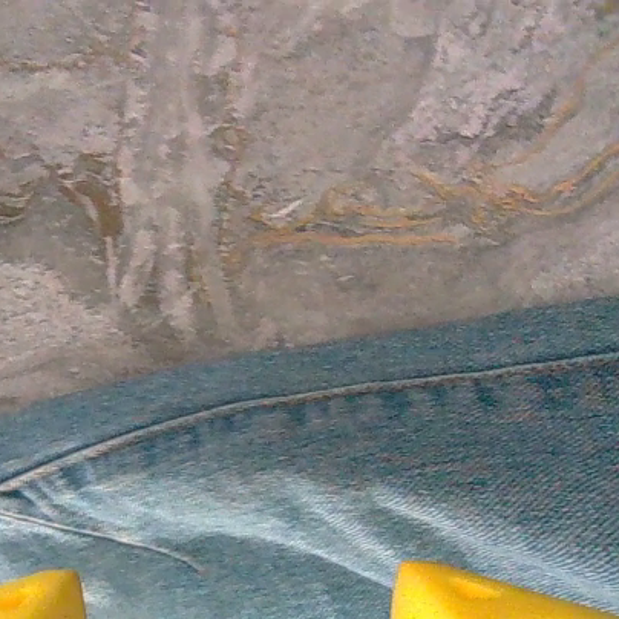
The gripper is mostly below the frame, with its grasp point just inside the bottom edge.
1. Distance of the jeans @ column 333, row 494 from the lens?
153 mm
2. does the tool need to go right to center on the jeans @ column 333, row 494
yes
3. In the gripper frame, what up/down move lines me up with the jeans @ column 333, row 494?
down: 23 mm
